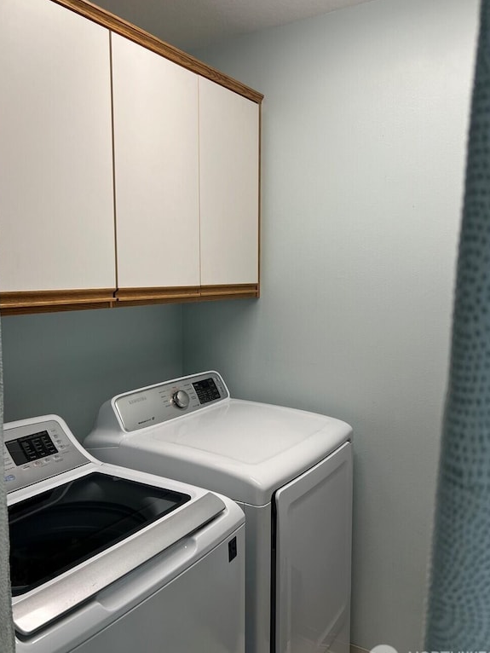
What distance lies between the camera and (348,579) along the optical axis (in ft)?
6.74

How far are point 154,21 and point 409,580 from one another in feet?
8.06

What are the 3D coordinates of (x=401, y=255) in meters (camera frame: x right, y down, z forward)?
(0.60, -0.27, 1.94)

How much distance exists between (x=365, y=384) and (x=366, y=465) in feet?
1.09

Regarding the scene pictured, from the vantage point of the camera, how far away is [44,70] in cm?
130

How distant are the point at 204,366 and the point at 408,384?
0.99m

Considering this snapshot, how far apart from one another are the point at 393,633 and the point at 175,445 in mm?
1242

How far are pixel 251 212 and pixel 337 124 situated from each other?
493mm

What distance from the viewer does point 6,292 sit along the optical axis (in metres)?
1.24

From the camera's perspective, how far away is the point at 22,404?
1775 mm

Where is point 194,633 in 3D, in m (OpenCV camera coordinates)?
(-0.12, 0.74, 1.23)

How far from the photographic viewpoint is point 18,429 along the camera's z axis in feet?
4.99

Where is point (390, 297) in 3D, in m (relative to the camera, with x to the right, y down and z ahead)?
(0.57, -0.11, 1.98)

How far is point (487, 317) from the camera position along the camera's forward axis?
0.26 meters

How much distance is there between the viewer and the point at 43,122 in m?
1.30

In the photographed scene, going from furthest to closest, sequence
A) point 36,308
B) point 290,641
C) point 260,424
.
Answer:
1. point 260,424
2. point 290,641
3. point 36,308

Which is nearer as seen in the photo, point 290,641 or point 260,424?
point 290,641

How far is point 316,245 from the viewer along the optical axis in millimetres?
2125

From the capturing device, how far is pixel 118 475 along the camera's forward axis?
155 cm

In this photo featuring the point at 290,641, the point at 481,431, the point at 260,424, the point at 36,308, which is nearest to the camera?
the point at 481,431

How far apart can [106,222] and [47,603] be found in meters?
0.99
